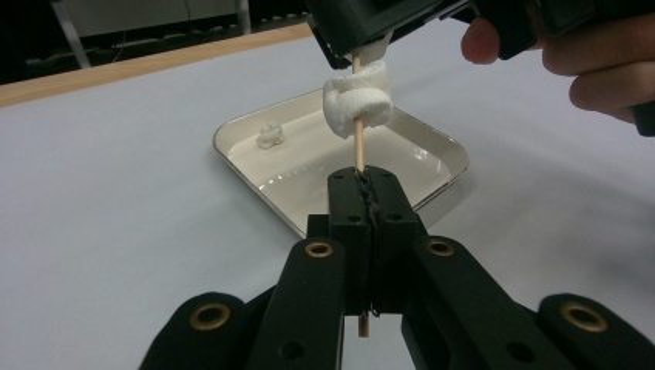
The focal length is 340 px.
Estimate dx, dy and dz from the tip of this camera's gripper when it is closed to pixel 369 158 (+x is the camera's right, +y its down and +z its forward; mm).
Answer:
(24, -29, 156)

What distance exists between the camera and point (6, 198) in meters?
0.221

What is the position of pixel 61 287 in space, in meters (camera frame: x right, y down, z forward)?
(-0.142, 0.054, 0.177)

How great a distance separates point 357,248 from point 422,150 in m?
0.214

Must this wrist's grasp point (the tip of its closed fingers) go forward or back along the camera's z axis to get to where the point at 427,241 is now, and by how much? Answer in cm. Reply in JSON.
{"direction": "back", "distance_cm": 3.8}

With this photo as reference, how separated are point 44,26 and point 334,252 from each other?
75.35 inches

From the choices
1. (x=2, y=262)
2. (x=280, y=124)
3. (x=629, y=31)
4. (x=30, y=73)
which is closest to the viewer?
(x=629, y=31)

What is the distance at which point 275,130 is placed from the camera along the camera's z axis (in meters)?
0.268

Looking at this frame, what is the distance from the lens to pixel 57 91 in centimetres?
35.4

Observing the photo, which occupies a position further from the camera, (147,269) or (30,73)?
(30,73)

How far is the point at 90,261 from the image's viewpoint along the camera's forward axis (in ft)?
0.620

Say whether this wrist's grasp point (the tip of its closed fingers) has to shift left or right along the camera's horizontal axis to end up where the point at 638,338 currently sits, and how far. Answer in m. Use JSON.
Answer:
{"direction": "right", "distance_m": 0.039}

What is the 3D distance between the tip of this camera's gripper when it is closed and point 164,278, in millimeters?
129

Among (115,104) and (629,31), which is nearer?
(629,31)

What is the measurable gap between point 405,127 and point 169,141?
0.646 ft

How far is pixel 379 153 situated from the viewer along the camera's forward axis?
274 millimetres

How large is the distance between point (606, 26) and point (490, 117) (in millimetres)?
194

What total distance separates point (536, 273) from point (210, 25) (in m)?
2.209

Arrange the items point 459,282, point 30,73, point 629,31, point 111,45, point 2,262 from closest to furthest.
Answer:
point 459,282 → point 629,31 → point 2,262 → point 30,73 → point 111,45

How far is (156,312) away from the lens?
0.557 feet

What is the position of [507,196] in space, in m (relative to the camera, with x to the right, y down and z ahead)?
(0.133, 0.008, 0.247)

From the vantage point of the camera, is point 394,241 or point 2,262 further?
point 2,262

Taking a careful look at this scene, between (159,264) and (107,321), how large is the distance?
3.6 centimetres

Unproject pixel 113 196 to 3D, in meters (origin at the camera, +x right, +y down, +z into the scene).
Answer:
(-0.145, 0.008, 0.226)

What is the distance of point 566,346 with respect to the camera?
0.052m

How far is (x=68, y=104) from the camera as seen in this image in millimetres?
306

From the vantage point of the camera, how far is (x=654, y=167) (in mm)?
283
